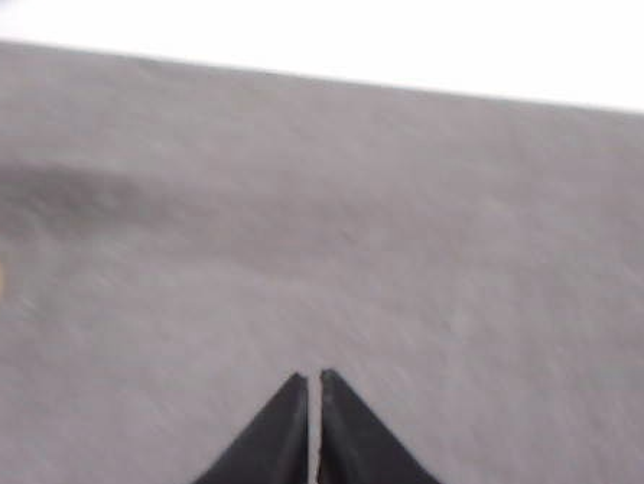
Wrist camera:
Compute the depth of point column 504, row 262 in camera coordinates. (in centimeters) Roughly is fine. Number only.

49

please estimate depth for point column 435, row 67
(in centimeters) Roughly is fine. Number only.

70

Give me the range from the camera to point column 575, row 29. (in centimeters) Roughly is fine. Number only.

66

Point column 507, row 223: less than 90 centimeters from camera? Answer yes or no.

yes

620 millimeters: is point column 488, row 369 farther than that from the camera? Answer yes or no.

no

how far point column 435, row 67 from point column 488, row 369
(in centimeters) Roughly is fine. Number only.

40

